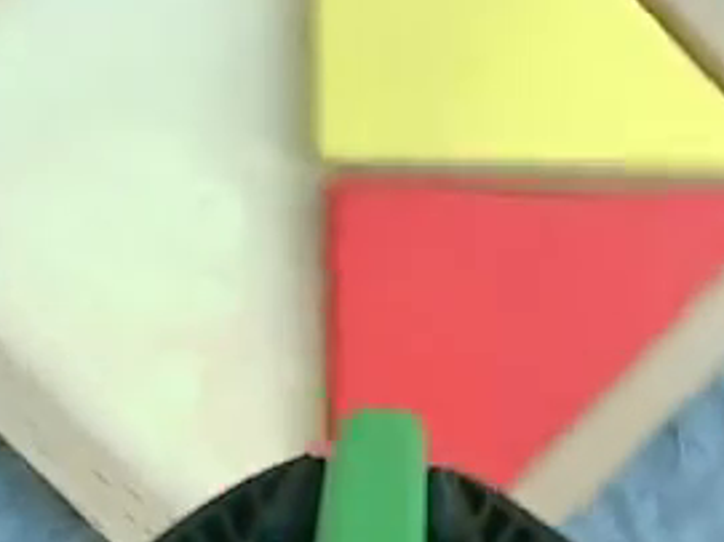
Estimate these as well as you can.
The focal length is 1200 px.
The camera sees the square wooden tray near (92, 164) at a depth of 6.8 inches.
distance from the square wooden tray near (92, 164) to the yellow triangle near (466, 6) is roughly 2.3 inches
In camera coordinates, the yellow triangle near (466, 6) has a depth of 6.7 inches.
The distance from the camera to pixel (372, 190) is 6.7 inches.
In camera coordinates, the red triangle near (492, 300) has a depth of 6.8 inches.
